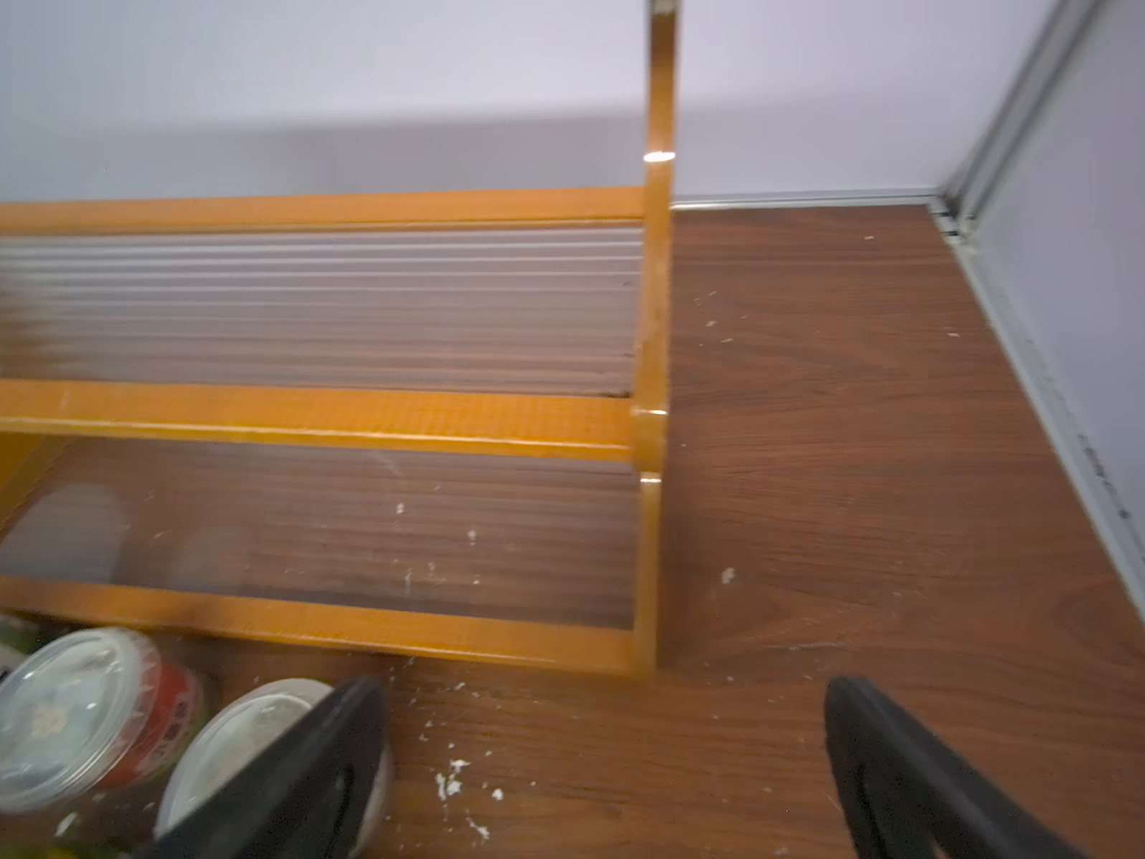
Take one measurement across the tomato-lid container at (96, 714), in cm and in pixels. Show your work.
Real size ≈ 7.2 cm
Edge pixels: (58, 640), (98, 788)
Size in the image = √((98 - 58)² + (788 - 640)²) = 153 px
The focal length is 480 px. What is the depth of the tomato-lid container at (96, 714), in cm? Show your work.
Distance from the camera = focal length · real size / size in the image = 480 · 7.2 / 153 = 22.6 cm
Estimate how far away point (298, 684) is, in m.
0.232
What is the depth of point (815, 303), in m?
0.434
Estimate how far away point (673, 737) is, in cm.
25.8
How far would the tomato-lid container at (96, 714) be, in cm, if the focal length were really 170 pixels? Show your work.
Distance from the camera = focal length · real size / size in the image = 170 · 7.2 / 153 = 8.0 cm
